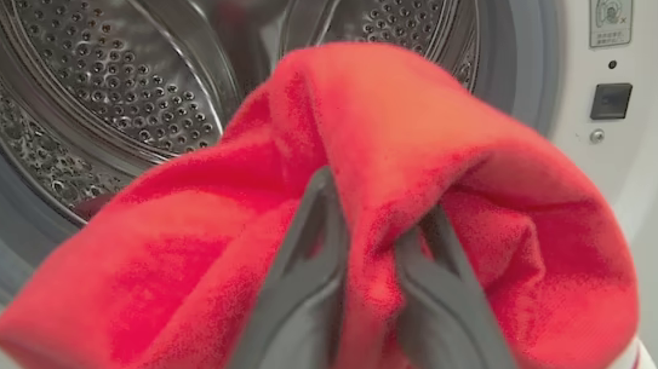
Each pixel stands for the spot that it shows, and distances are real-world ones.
Euclidean distance the spot at pixel (622, 155) to the spot at pixel (638, 108): 2.9 centimeters
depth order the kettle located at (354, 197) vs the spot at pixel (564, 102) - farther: Kettle not visible
distant one of the spot at pixel (654, 232), the shiny perforated metal drum located at (92, 50): The shiny perforated metal drum located at (92, 50)
